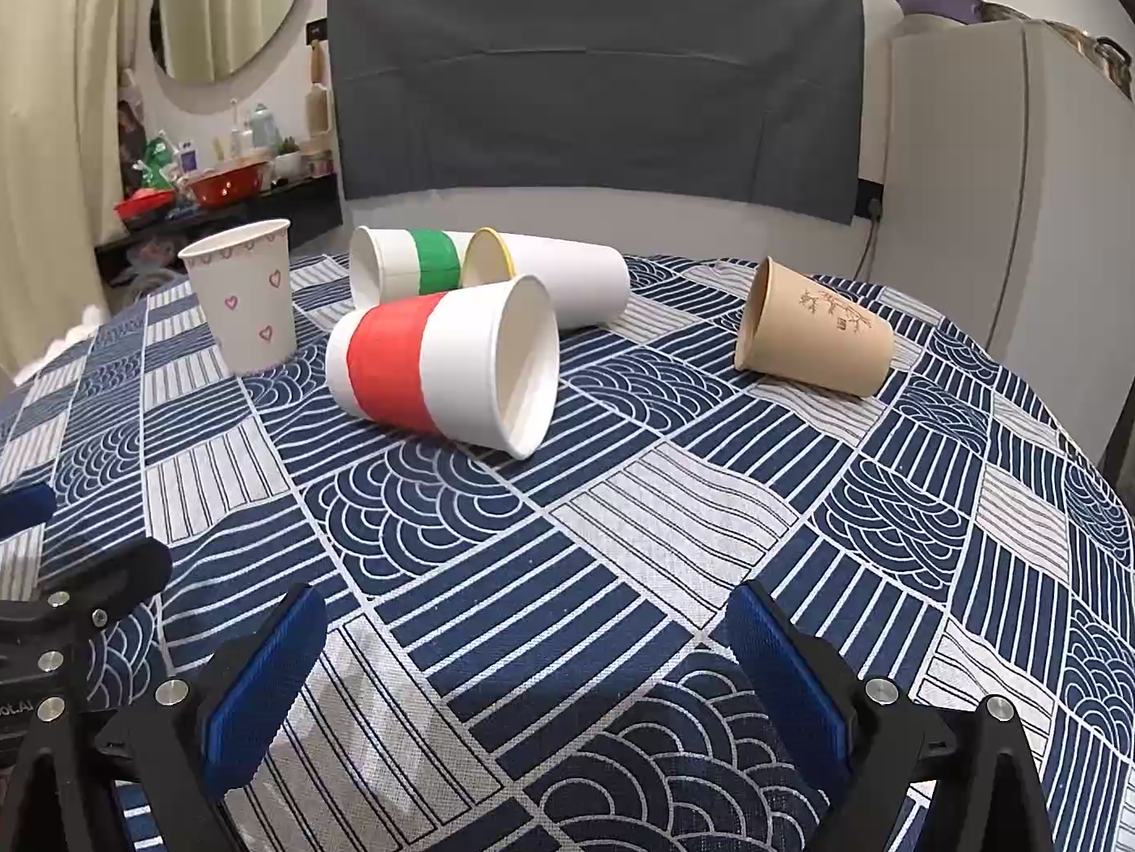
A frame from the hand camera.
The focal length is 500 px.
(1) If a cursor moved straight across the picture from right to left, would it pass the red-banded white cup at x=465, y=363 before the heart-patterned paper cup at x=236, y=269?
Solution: yes
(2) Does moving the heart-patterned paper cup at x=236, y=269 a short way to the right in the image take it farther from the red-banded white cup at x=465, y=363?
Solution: no
